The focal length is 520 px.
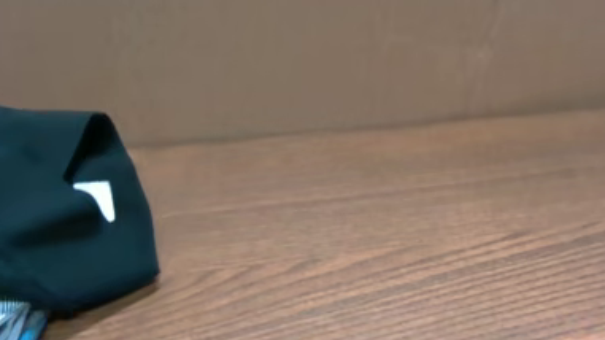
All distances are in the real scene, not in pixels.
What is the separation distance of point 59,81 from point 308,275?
13.82 inches

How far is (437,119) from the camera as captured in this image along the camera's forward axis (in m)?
0.673

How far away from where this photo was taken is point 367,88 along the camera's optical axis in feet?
2.058

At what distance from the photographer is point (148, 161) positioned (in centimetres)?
56.9

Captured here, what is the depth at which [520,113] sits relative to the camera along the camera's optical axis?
2.276ft

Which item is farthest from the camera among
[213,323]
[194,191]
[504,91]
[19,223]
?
[504,91]

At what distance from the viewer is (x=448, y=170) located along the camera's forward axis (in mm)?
546

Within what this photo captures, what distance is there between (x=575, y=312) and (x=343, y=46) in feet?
1.209

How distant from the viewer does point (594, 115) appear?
692 mm

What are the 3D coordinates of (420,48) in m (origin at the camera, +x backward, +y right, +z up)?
(-0.615, 0.139, 0.143)

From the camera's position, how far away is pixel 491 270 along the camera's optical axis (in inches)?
15.62

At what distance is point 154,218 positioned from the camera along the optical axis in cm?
46.6

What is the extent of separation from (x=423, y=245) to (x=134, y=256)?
0.752 ft

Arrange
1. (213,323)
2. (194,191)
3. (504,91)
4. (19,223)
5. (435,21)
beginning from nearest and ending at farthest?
1. (19,223)
2. (213,323)
3. (194,191)
4. (435,21)
5. (504,91)

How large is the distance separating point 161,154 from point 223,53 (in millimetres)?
133

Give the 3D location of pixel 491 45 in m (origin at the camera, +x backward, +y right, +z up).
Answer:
(-0.635, 0.231, 0.152)

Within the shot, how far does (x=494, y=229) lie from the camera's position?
0.447 metres

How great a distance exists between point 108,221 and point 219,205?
0.462ft

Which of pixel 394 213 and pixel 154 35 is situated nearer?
pixel 394 213

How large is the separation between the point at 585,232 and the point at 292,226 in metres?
0.253

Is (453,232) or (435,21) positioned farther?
(435,21)

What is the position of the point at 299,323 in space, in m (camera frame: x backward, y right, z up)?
(-0.347, -0.002, -0.104)

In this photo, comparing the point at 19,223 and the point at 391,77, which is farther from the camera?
the point at 391,77
